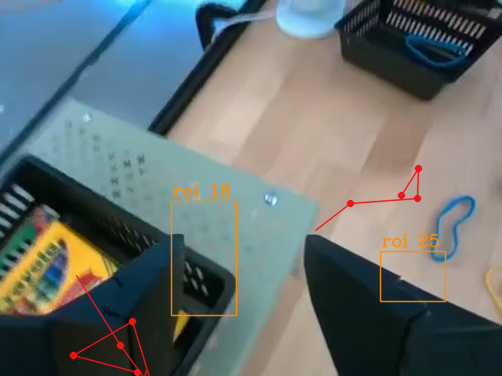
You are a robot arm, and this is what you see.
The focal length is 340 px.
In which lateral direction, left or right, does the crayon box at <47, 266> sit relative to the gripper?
Left
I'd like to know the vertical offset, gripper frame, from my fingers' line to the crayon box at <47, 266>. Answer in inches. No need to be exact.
Down 2 inches
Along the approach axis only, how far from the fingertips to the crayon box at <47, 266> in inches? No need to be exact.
3 inches
